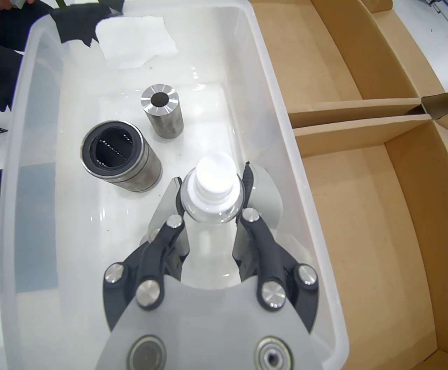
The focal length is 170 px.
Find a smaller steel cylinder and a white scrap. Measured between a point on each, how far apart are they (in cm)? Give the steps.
Smaller steel cylinder: at (163, 110), depth ~ 16.5 cm
White scrap: at (134, 41), depth ~ 16.2 cm
Gap in the image plane ~ 7.8 cm
Depth gap = 16.5 - 16.2 = 0.3 cm
Total distance = sqrt(gap in the image plane**2 + depth gap**2) = sqrt(7.8**2 + 0.3**2) = 7.8 cm
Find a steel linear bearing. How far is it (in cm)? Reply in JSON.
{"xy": [121, 156], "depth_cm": 17.6}
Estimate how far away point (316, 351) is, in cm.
4.4
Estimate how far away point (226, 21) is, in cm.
15.9
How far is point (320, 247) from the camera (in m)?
0.10
